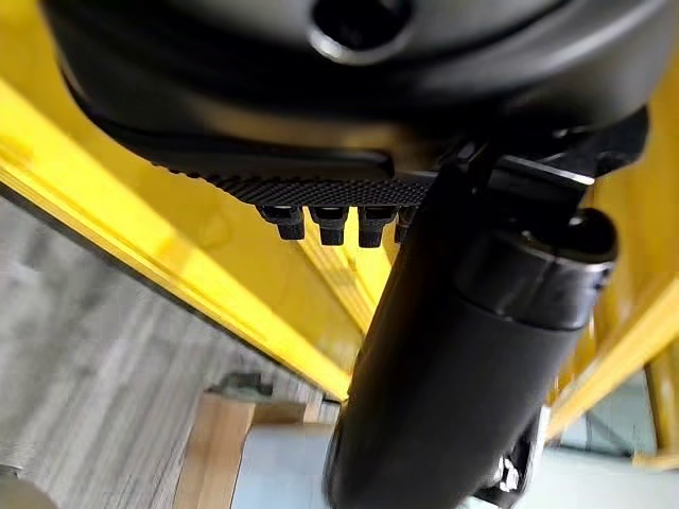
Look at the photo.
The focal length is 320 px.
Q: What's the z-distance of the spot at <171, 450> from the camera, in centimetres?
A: Approx. 81.4 cm
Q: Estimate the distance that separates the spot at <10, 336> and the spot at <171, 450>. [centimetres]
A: Approx. 46.0 cm
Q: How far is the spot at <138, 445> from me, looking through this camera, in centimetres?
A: Approx. 73.9 cm
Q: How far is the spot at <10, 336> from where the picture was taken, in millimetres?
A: Approx. 534 mm
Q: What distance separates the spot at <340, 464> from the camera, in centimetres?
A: Approx. 8.5 cm
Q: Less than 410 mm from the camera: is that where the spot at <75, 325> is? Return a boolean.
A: False
